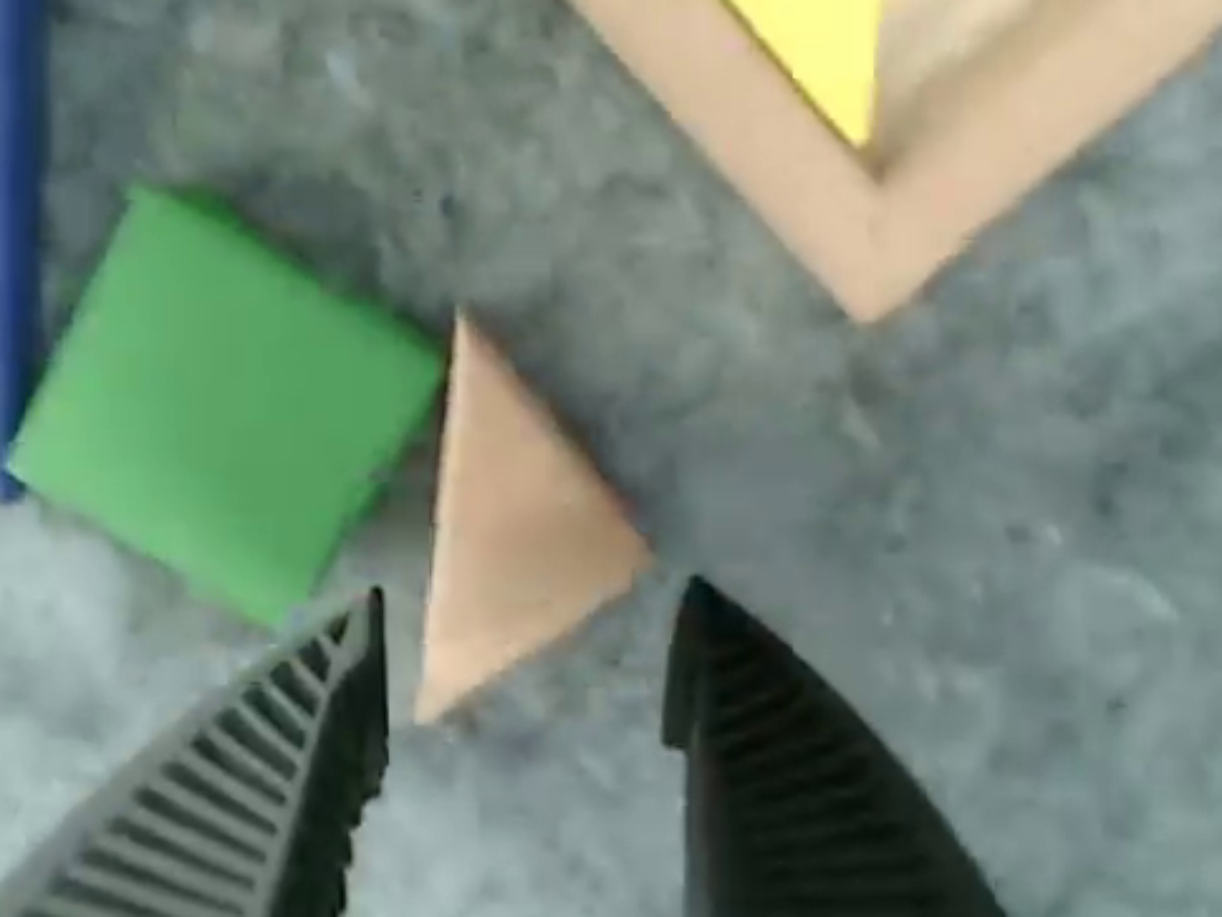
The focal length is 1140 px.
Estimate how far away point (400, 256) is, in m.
0.124
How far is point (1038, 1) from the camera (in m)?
0.110
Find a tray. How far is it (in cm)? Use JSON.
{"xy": [965, 155], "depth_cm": 11.0}
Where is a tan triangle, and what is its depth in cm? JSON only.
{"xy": [511, 521], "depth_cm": 12.3}
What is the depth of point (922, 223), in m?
0.112
